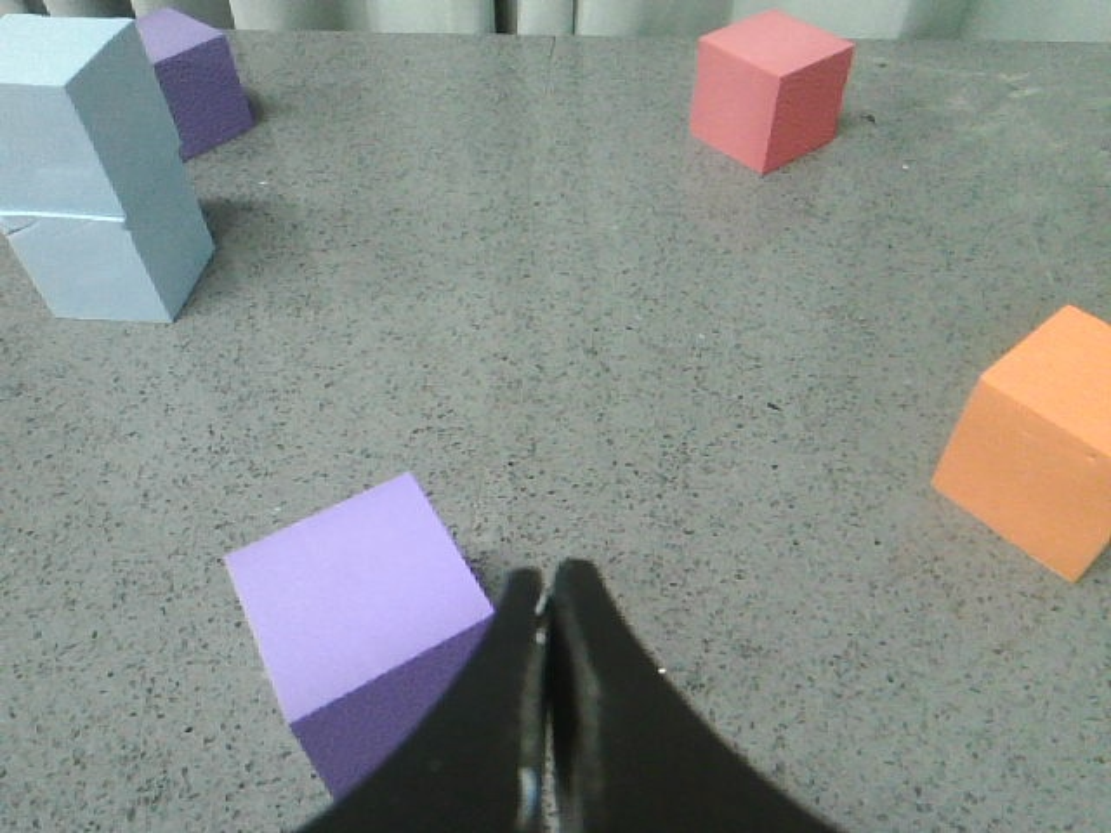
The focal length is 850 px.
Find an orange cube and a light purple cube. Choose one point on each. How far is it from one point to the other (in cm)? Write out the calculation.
Orange cube: at (1025, 464), depth ≈ 30.0 cm
Light purple cube: at (365, 603), depth ≈ 24.5 cm
Offset across the image ≈ 22.1 cm
Depth offset = 30.0 - 24.5 = 5.5 cm
Distance = √(offset across the image² + depth offset²) = √(22.1² + 5.5²) = 22.8 cm
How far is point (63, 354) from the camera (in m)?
0.404
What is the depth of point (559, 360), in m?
0.395
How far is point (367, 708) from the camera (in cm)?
23.8
